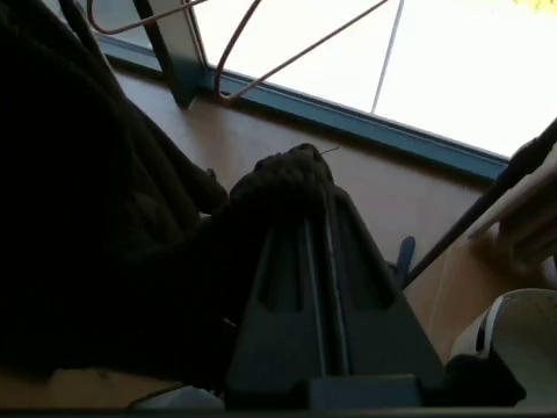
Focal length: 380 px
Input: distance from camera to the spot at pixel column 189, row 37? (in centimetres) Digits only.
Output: 153.1
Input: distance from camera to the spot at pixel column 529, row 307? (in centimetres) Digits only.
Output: 101.3
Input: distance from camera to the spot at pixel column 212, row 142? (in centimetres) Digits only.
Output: 156.0
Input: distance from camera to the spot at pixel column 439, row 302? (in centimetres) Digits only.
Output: 105.7
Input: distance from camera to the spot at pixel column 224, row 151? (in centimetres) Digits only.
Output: 153.5
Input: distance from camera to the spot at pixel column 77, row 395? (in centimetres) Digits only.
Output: 119.4
